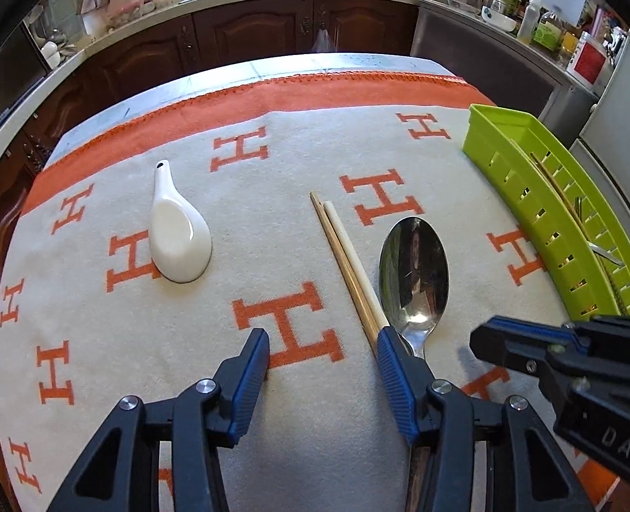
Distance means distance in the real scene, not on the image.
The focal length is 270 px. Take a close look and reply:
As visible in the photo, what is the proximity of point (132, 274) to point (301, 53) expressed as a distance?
89.5cm

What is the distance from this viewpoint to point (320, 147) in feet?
0.661

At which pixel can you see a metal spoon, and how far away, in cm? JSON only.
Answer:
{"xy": [413, 268], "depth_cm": 13.1}

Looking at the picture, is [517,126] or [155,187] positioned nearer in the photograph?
[155,187]

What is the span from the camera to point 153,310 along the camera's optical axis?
0.134 metres

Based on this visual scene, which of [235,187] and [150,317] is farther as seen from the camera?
[235,187]

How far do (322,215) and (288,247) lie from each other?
0.097ft

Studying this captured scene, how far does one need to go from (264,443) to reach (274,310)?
69 millimetres

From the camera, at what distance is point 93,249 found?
153 mm

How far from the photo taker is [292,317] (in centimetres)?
13.5

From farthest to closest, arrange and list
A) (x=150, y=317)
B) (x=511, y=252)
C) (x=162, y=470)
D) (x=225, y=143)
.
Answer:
(x=225, y=143) → (x=511, y=252) → (x=150, y=317) → (x=162, y=470)

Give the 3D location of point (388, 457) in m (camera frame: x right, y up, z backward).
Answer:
(0.035, -0.096, -0.100)

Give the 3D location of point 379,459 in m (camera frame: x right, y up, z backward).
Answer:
(0.031, -0.097, -0.099)

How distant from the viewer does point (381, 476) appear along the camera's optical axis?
3.73 inches

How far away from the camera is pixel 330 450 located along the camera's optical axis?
102 millimetres

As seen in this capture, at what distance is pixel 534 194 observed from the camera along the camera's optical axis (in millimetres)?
148

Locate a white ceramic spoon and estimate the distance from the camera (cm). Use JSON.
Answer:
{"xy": [179, 241], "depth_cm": 14.3}

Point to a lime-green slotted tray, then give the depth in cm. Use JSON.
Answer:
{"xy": [518, 189], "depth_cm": 16.4}

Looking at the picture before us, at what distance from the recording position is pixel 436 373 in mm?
121

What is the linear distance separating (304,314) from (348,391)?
0.148 feet
